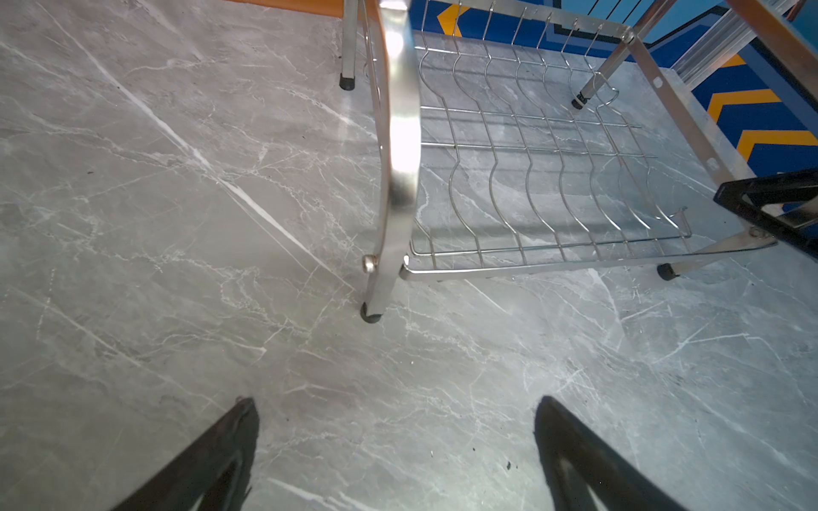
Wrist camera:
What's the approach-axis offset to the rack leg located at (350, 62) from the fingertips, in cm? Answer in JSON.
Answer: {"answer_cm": 27.7}
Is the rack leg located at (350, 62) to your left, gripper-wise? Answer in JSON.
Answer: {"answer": true}
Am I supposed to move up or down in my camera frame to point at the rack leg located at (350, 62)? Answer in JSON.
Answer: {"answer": "up"}
